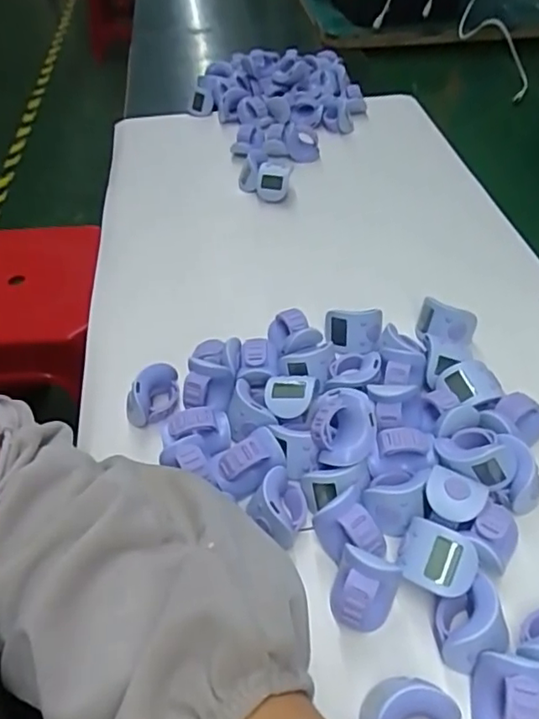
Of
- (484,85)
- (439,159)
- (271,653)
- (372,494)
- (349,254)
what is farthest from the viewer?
(484,85)

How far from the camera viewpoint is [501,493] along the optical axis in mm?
317

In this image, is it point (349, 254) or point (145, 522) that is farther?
point (349, 254)

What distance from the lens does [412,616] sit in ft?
0.94

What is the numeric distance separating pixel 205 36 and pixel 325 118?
0.41 metres

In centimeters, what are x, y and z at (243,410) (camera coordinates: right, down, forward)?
(-1.6, 3.1, 35.1)

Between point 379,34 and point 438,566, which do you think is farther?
point 379,34

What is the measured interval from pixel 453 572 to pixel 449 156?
50.7 centimetres

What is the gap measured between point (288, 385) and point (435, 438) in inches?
3.65

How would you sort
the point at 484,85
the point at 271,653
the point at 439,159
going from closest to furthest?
the point at 271,653
the point at 439,159
the point at 484,85

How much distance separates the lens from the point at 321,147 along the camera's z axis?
608 mm

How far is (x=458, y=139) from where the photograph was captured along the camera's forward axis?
1.01 meters

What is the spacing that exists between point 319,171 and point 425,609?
1.586ft

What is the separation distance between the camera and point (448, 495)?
0.979 feet

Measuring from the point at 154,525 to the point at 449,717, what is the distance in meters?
0.15

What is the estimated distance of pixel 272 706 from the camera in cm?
19.8

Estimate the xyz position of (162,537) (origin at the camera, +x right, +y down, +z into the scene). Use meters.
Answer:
(-0.048, 0.079, 0.258)

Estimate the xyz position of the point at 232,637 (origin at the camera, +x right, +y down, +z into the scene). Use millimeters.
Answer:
(-13, 95, 199)

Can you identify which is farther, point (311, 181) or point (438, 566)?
point (311, 181)

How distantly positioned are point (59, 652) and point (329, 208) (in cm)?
60.1

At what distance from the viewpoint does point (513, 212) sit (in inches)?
45.96

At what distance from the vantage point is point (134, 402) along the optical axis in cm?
36.7

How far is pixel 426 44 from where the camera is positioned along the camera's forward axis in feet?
2.70
